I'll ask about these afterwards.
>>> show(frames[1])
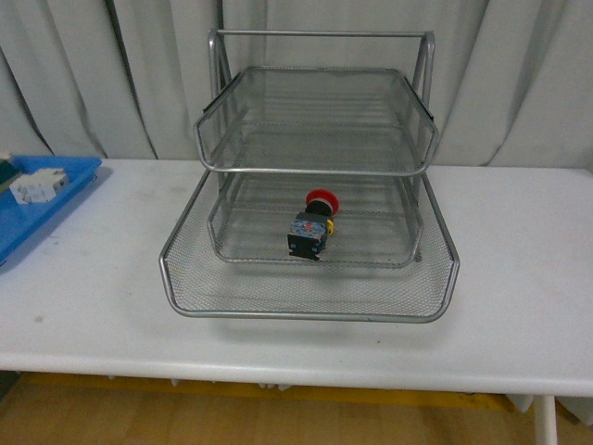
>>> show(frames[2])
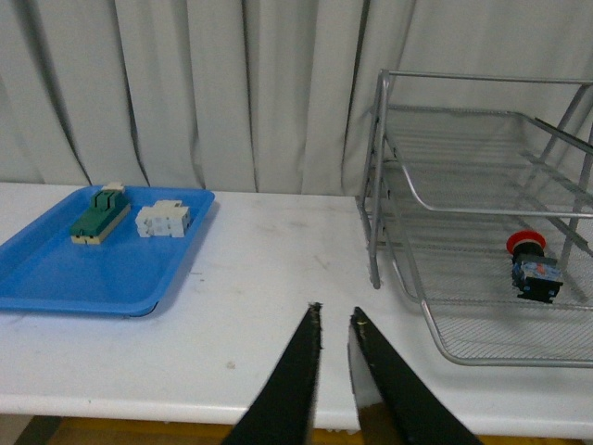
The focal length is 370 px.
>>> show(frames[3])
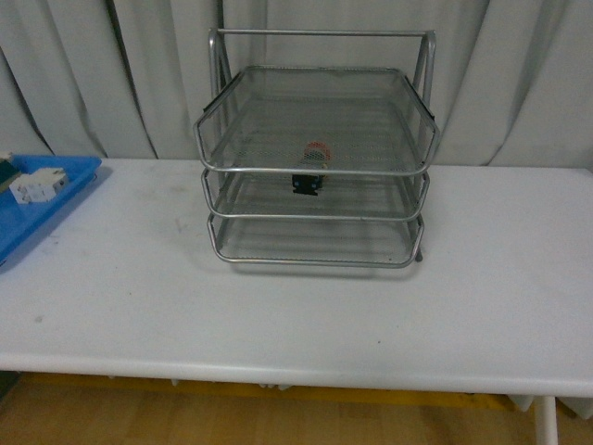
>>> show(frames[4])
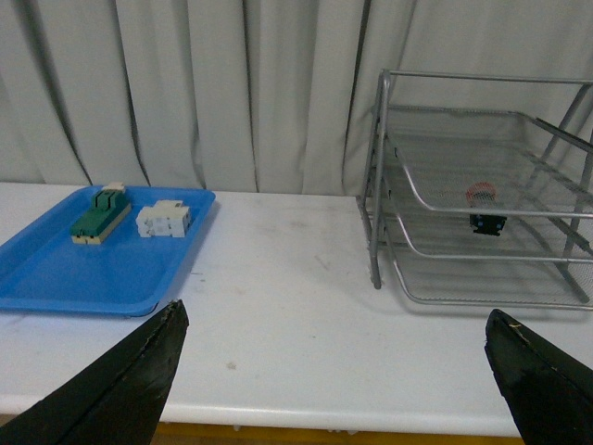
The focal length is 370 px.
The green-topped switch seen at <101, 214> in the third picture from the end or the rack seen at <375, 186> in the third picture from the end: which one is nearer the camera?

The rack

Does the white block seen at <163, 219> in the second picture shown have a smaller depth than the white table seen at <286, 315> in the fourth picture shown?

Nope

